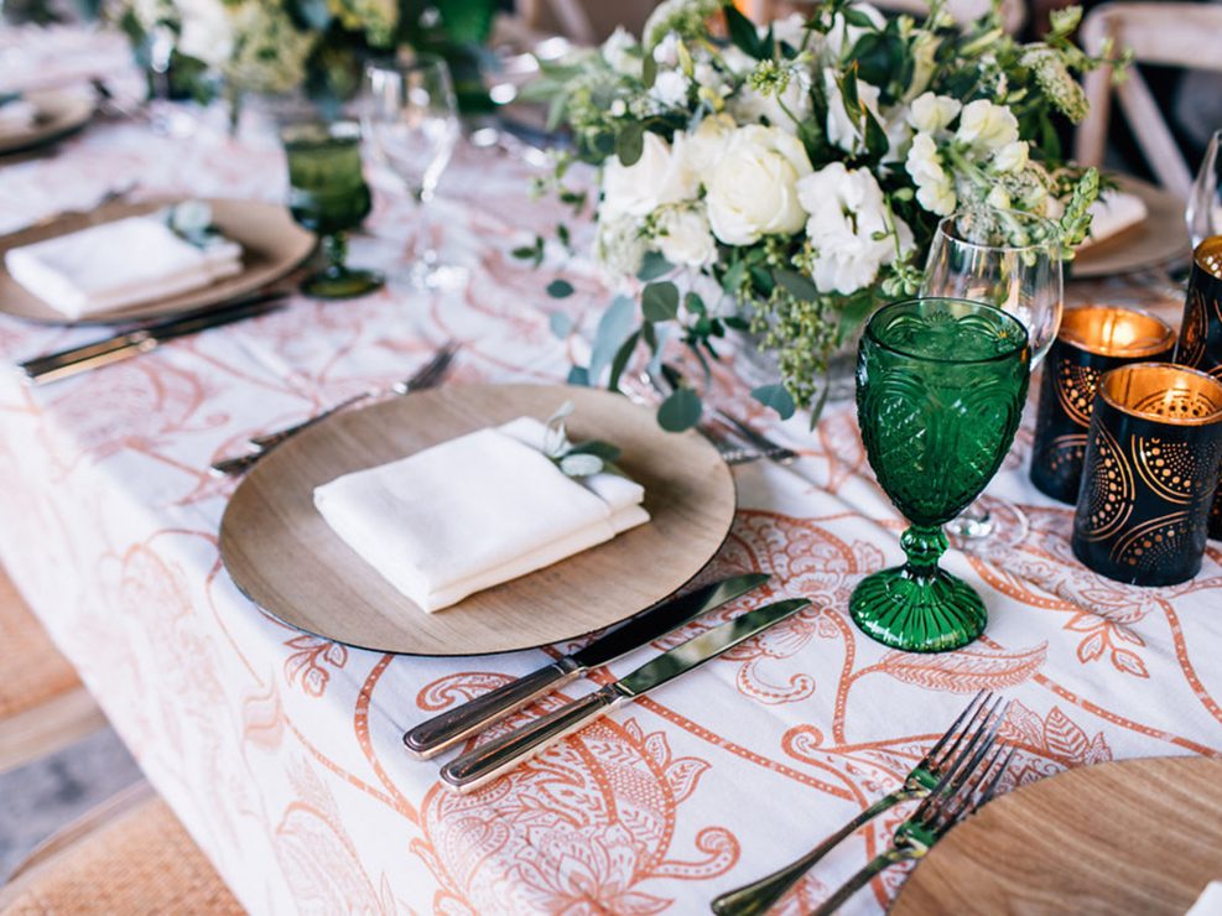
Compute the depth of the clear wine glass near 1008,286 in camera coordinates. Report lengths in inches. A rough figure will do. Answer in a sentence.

It's about 40 inches away.

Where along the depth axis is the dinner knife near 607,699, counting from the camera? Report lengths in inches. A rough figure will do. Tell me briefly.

Estimated at 37 inches.

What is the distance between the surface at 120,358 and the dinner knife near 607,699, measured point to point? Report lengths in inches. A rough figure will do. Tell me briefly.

About 22 inches, straight-line.

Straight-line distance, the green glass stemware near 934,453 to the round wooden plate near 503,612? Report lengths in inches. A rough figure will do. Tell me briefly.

Somewhere around 10 inches.

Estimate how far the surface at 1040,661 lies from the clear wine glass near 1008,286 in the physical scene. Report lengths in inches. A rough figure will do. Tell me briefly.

About 8 inches, straight-line.

